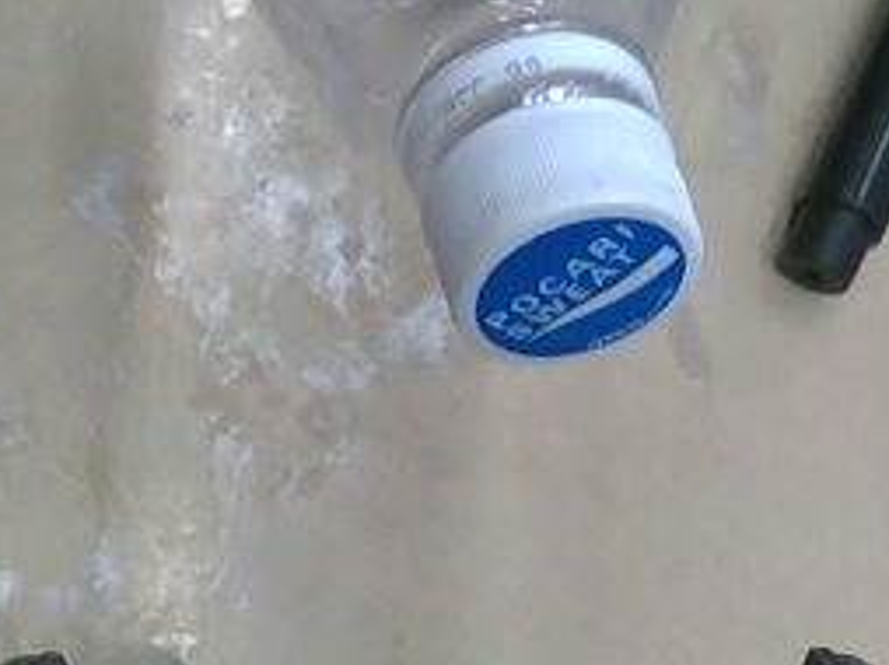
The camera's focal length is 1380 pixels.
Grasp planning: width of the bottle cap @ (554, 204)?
~2.8cm
